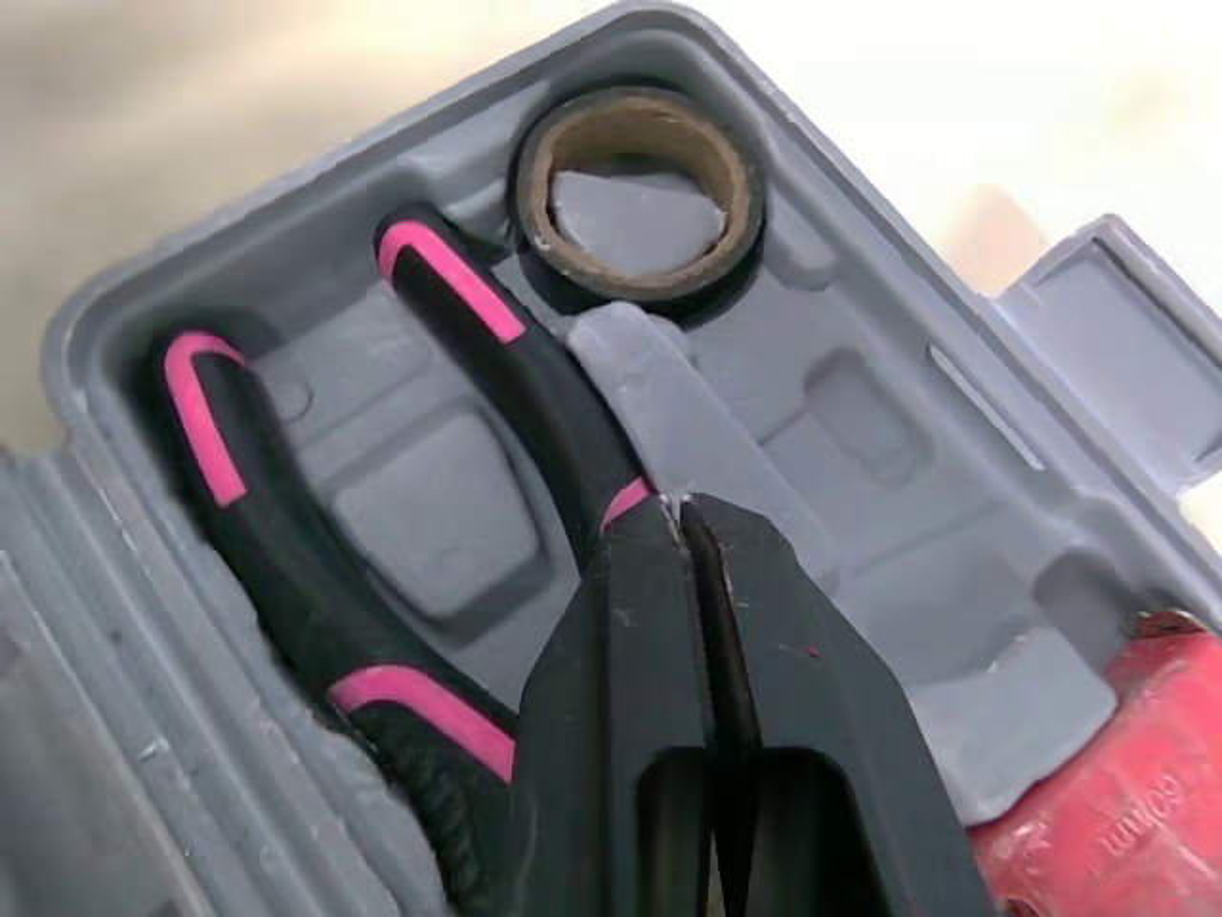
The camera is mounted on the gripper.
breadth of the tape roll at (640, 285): 3.8 centimetres
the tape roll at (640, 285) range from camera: 11.7 centimetres
